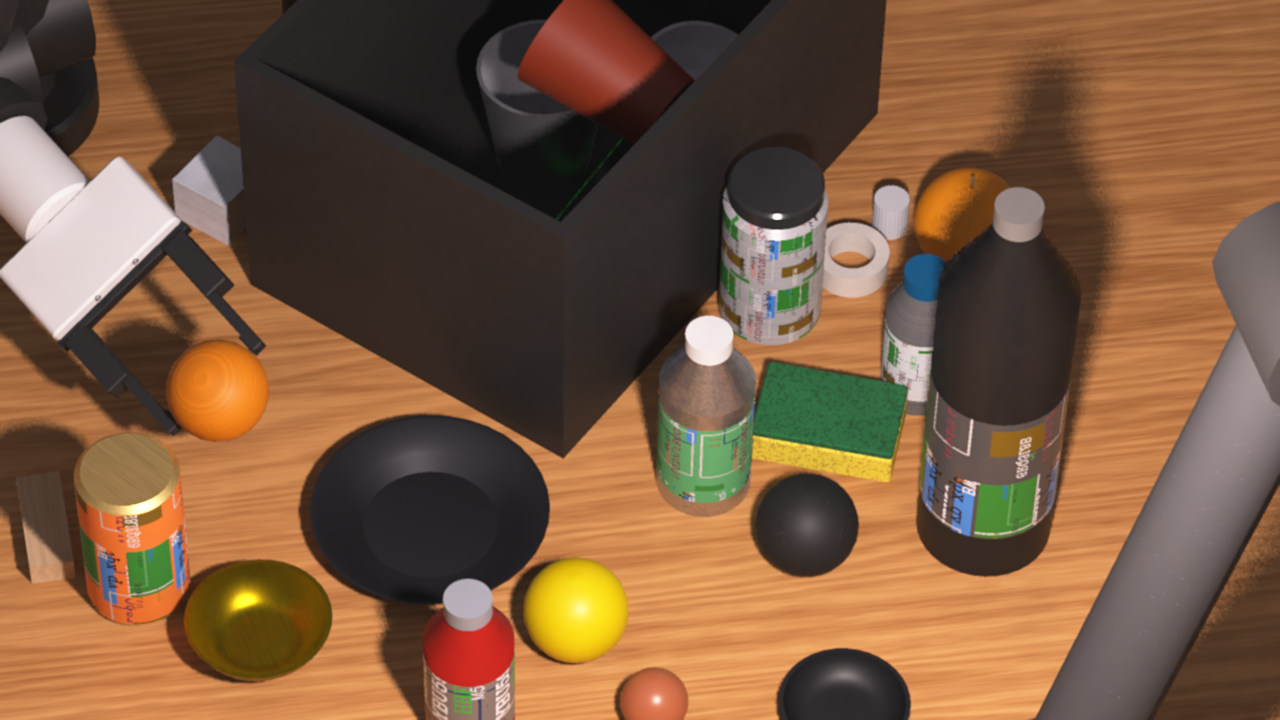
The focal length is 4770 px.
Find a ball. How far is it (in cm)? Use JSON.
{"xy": [807, 525], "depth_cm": 303.1}
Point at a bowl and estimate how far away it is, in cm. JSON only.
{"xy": [258, 619], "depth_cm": 304.6}
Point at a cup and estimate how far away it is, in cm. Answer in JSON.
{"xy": [603, 68], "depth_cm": 315.4}
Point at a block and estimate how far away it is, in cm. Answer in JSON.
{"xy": [45, 527], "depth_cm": 307.4}
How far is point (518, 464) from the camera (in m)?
3.113
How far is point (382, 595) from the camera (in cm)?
303.9
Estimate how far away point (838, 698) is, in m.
3.013
